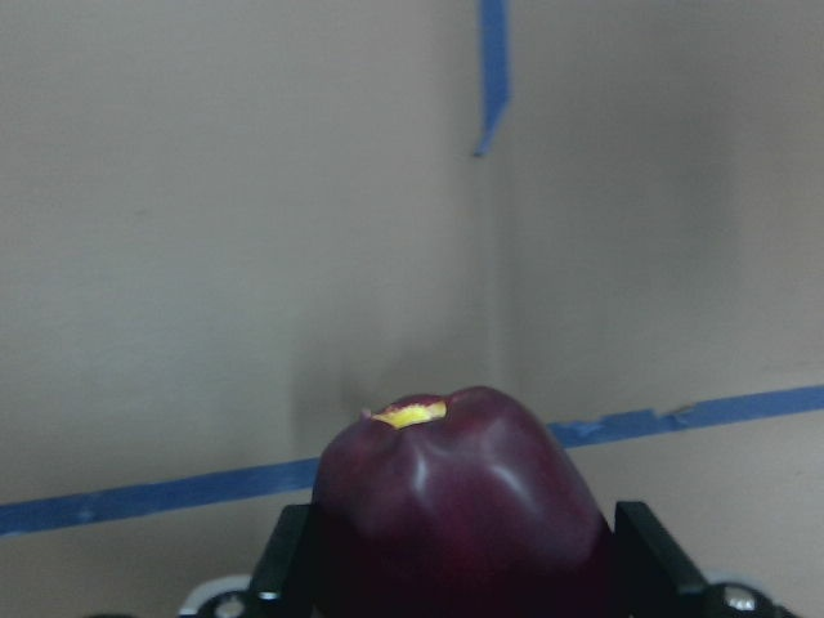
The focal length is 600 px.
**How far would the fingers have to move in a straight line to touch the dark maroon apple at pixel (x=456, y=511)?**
0.032 m.

